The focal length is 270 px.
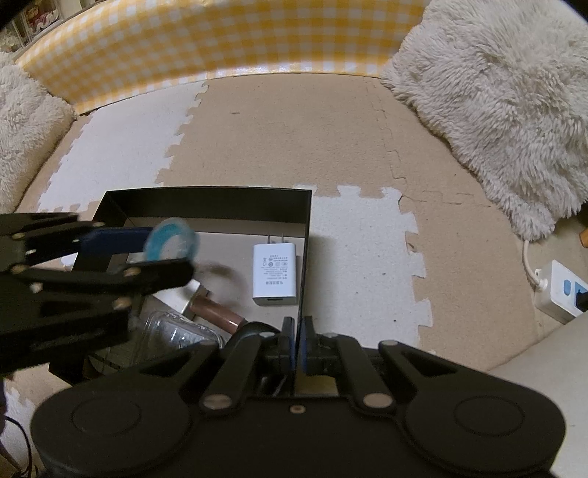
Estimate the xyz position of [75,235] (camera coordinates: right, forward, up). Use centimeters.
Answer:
(-14.6, 13.4, 1.3)

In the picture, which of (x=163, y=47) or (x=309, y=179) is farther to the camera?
(x=163, y=47)

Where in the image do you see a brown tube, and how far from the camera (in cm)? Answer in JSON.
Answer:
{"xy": [217, 313], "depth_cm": 20.7}

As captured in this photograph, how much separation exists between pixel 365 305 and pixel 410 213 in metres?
0.114

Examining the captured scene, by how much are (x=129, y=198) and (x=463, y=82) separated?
15.12 inches

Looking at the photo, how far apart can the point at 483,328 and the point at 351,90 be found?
38.8 cm

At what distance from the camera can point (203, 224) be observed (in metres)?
0.249

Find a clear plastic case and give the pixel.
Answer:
[176, 331]

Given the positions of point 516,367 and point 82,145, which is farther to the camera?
point 82,145

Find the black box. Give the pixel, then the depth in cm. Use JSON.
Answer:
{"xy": [206, 206], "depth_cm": 22.6}

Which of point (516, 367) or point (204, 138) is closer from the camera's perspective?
point (516, 367)

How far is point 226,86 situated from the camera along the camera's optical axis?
0.399 metres

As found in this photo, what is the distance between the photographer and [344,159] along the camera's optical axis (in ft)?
1.001

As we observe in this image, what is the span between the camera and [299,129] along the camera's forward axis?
0.333m

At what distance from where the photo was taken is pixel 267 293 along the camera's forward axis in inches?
8.23

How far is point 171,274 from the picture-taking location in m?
0.133

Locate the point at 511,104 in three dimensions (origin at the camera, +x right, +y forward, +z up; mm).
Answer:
(229, 195, 163)

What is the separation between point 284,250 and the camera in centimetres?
22.3

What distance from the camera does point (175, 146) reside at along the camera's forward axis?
331 millimetres

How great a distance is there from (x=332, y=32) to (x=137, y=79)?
391 millimetres

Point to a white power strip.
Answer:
[559,291]

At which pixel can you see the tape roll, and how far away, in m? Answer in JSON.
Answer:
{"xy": [184, 230], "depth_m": 0.167}

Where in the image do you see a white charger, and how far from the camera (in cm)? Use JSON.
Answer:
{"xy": [275, 274], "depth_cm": 21.5}
